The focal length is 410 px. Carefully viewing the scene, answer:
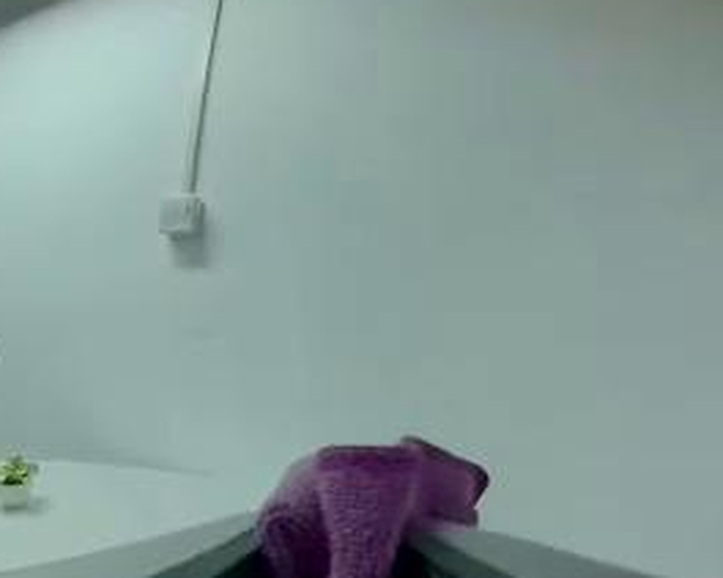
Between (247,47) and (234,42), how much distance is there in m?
0.05

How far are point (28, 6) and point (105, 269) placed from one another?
1150 millimetres

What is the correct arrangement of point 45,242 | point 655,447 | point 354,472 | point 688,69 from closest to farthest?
point 354,472 → point 655,447 → point 688,69 → point 45,242

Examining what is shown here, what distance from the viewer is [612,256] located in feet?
2.51

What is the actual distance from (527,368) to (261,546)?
0.77 metres

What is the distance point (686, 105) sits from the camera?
2.549 ft

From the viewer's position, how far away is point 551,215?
2.588 ft

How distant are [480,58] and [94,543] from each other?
114.2 centimetres

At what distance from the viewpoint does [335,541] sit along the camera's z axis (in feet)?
0.28

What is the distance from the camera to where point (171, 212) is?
85.1 cm

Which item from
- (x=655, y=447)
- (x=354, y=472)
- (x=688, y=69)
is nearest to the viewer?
(x=354, y=472)

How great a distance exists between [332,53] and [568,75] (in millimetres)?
530

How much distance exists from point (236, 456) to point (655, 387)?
87.5cm

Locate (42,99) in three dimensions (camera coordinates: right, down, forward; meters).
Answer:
(-0.951, -0.587, 0.990)

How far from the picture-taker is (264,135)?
0.88 metres

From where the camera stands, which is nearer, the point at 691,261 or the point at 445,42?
the point at 691,261

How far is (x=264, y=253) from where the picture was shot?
852 mm

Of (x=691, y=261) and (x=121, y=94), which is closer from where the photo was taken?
(x=691, y=261)

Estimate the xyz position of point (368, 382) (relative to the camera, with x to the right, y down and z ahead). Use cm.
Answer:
(1.4, 18.3, 79.6)

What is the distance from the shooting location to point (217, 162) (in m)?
0.89

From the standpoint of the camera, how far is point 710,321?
0.72 m

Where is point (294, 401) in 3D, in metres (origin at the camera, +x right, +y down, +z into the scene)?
(-0.135, 0.228, 0.808)
